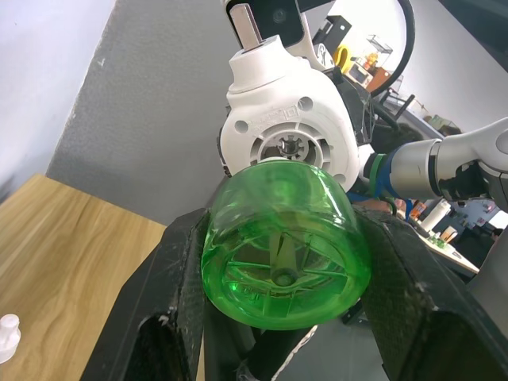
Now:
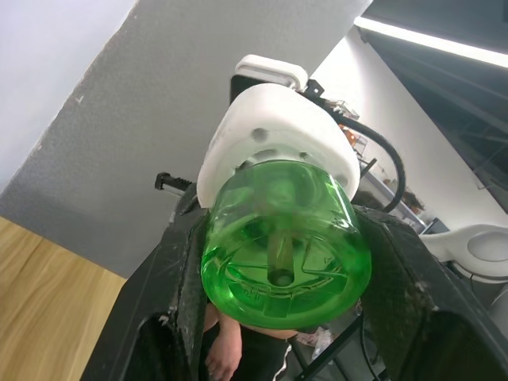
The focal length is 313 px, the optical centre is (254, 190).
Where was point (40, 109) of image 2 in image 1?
[67, 76]
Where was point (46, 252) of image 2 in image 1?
[95, 207]
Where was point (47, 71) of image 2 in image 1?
[65, 33]
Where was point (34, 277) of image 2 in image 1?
[89, 228]
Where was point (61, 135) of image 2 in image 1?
[91, 101]
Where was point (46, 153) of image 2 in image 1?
[81, 120]
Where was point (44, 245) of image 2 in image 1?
[92, 202]
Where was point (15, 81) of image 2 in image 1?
[38, 45]
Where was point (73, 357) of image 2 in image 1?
hidden
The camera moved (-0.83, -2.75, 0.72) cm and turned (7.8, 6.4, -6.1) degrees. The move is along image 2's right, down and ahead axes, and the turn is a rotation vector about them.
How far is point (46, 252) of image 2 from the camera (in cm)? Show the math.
Match in image 1: (95, 207)
Lens distortion: small
With the camera's turn undone = (95, 207) rotated by (-7.8, -6.4, 6.1) degrees = (42, 232)
Disparity in y = 232 - 252 = -20 px
Pixels from centre = 232 - 190 = 42 px
Depth = (focal length * move down - pixels from centre * move ahead) / disparity = (313 * (-2.75) - 42 * 0.72) / (-20) = (-860.75 - 30.24) / (-20) = -890.99 / (-20) = 44.5 cm
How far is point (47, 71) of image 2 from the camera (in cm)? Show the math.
Match in image 1: (65, 33)
Lens distortion: small
With the camera's turn undone = (65, 33) rotated by (-7.8, -6.4, 6.1) degrees = (44, 53)
Disparity in y = 53 - 71 = -18 px
Pixels from centre = 53 - 190 = -137 px
Depth = (focal length * move down - pixels from centre * move ahead) / disparity = (313 * (-2.75) - (-137) * 0.72) / (-18) = (-860.75 - (-98.64)) / (-18) = -762.11 / (-18) = 42.3 cm
